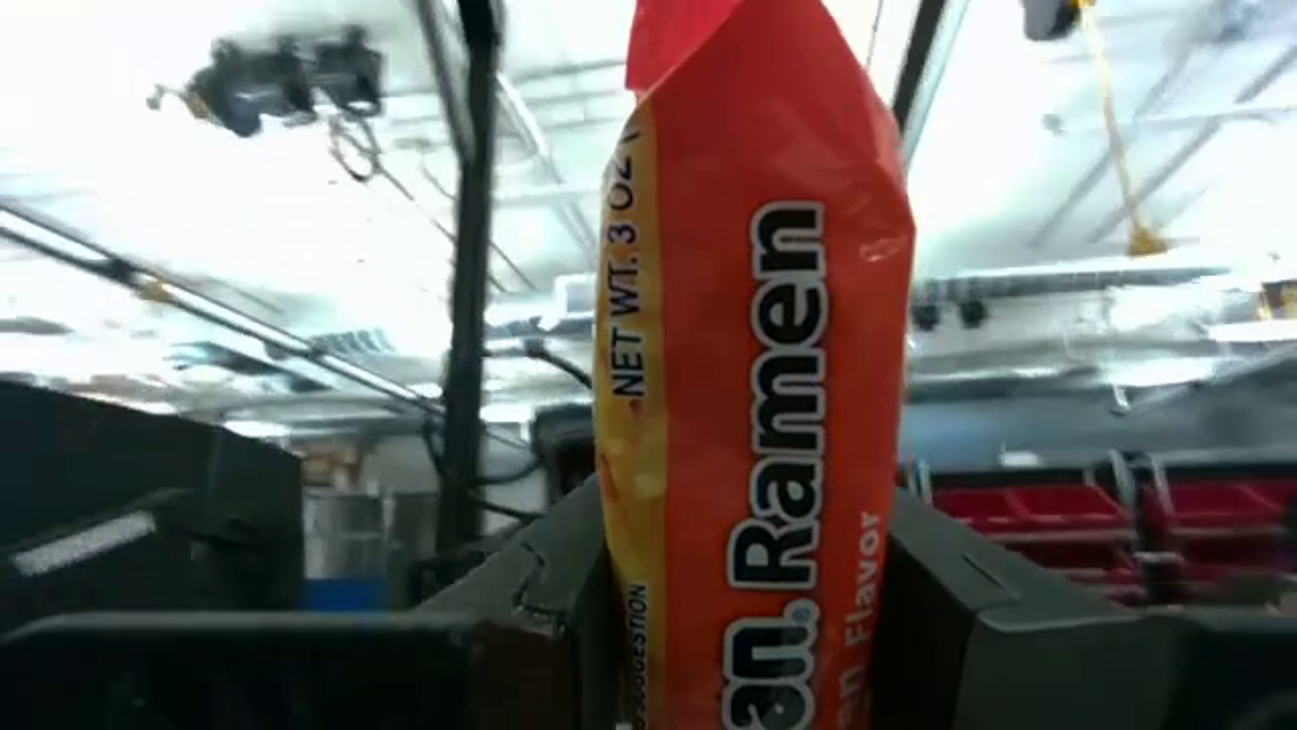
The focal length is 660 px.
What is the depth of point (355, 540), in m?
4.762
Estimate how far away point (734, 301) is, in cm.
6.7
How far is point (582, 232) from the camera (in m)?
3.852
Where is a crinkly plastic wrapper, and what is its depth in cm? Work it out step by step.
Position in the image: (750, 386)
Endpoints: (595, 359), (903, 371)
Apparent span = √((903 - 595)² + (371 - 359)²) = 308 px
Physical span ≈ 3.3 cm
Depth = focal length · physical span / apparent span = 660 · 3.3 / 308 = 7.1 cm
